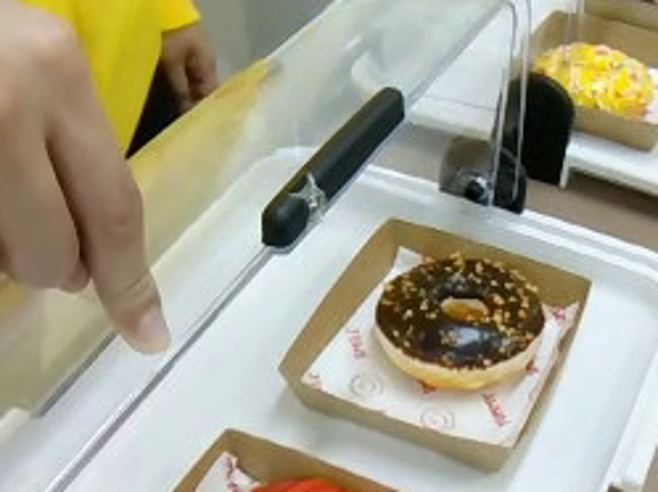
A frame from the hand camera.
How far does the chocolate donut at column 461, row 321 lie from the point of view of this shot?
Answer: approx. 51.4 cm
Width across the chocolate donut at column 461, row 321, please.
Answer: approx. 9.2 cm
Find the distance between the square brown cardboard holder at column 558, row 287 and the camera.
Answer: approx. 55.3 cm
